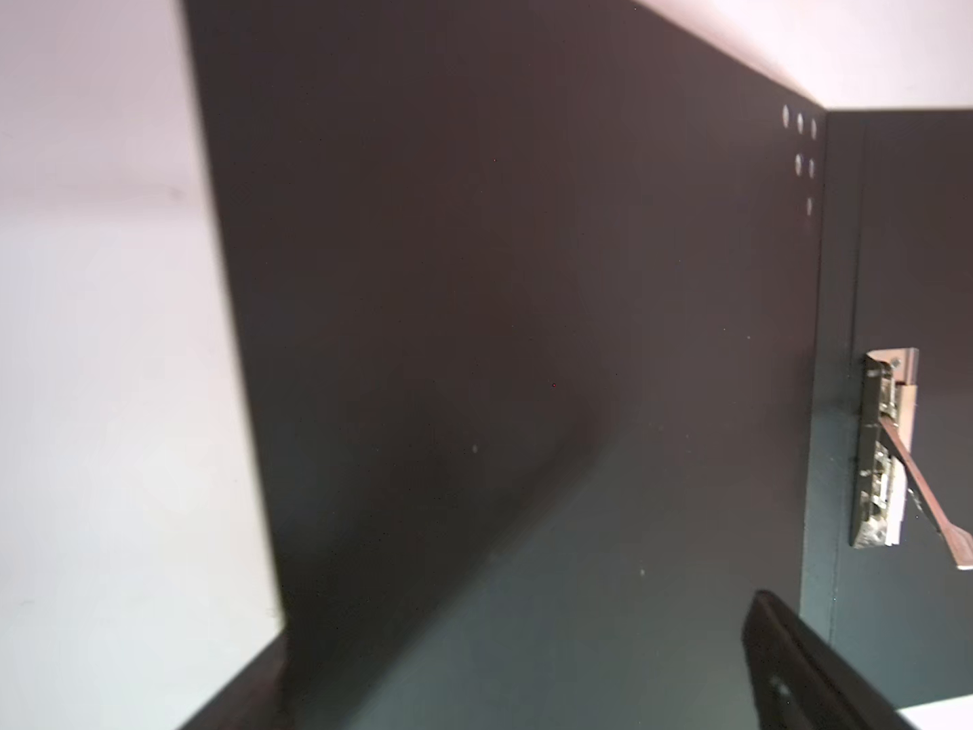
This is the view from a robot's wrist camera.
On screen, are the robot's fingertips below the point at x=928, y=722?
no

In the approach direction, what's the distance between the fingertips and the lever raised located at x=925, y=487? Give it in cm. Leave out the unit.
11.4

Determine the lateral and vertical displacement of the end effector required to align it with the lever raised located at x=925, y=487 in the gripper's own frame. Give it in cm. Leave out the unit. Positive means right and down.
(+19.7, +6.4)

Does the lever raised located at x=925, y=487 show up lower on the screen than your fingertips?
no

